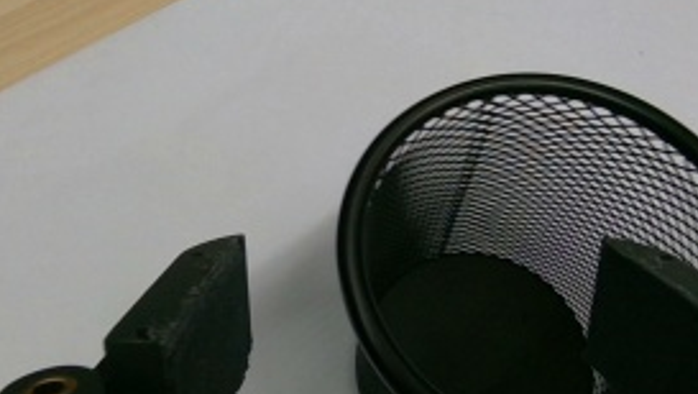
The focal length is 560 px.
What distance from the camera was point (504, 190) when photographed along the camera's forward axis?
169 mm

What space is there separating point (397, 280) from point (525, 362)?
53 millimetres

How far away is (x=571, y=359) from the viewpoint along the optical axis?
0.612 feet

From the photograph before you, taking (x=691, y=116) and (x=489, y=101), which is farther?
(x=691, y=116)

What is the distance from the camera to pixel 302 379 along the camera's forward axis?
197 mm

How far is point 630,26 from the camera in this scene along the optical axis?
0.285 m

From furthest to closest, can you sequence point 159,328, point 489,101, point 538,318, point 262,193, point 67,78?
point 67,78, point 262,193, point 538,318, point 489,101, point 159,328

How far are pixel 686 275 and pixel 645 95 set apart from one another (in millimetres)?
210

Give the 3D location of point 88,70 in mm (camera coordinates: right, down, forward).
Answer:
(-126, -61, 278)

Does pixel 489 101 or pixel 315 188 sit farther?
pixel 315 188

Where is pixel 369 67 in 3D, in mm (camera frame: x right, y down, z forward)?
(10, -62, 274)

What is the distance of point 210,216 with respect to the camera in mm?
234

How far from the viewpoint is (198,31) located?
29.0 cm

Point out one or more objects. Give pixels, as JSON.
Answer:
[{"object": "upright black mesh cup", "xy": [548, 275]}]

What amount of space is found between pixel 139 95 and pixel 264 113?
0.061 m

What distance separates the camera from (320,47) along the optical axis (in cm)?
28.2

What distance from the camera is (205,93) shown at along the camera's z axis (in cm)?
26.8

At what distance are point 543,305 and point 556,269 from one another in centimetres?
1.5
